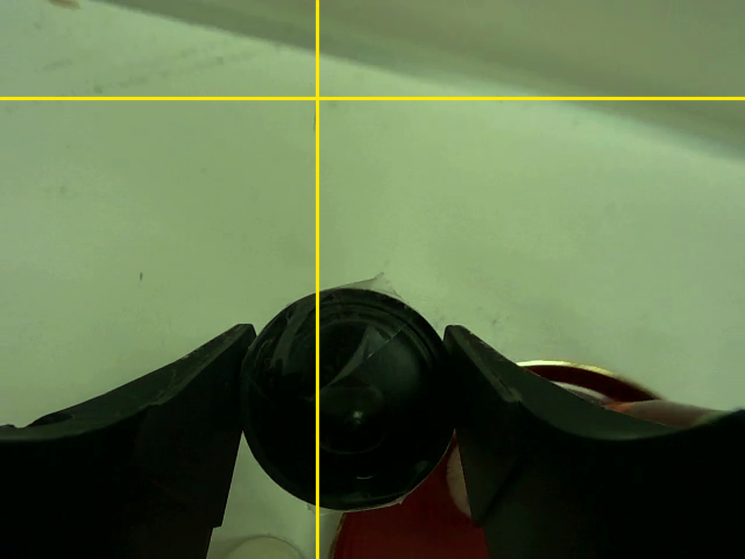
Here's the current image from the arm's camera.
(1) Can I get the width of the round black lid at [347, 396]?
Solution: 5.5 cm
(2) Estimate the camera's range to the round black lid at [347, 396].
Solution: 12.1 cm
